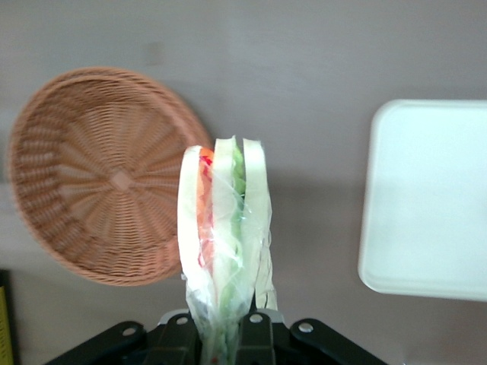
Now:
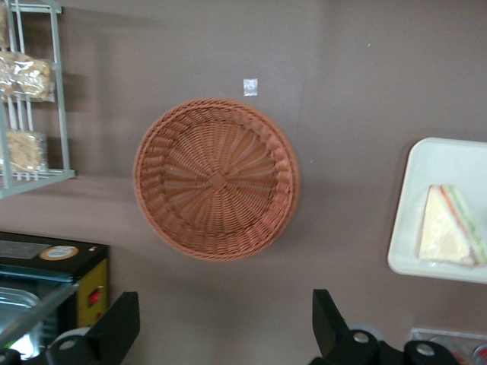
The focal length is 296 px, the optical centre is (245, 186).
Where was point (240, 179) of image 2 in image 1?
[150, 176]
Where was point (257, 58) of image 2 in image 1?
[157, 13]
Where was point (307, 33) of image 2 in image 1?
out of view
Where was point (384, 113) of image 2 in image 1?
[334, 72]
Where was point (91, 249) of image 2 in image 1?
out of view
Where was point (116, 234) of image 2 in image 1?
[15, 256]
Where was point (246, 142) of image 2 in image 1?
[152, 127]
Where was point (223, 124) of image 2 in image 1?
[121, 105]
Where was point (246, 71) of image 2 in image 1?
[144, 32]
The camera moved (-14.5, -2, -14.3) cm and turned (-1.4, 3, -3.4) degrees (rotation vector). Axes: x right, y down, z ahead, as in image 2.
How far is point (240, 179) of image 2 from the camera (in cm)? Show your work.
In image 1: (150, 176)
Lens distortion: small
With the camera's turn undone = (150, 176) rotated by (1.4, -3, 3.4) degrees = (133, 162)
Shift in x = 133 − 240 = -107 px
Pixels from centre = 133 − 245 = -112 px
Depth = (focal length × move right − pixels from centre × move ahead) ÷ shift = (296 × (-14.5) − (-112) × (-14.3)) ÷ (-107) = (-4292 − 1601.6) ÷ (-107) = -5893.6 ÷ (-107) = 55.1 cm
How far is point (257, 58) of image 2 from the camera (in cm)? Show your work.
In image 1: (157, 13)
Lens distortion: small
With the camera's turn undone = (157, 13) rotated by (1.4, -3, 3.4) degrees = (149, -5)
Shift in x = 149 − 257 = -108 px
Pixels from centre = 149 − 245 = -96 px
Depth = (focal length × move right − pixels from centre × move ahead) ÷ shift = (296 × (-14.5) − (-96) × (-14.3)) ÷ (-108) = (-4292 − 1372.8) ÷ (-108) = -5664.8 ÷ (-108) = 52.5 cm
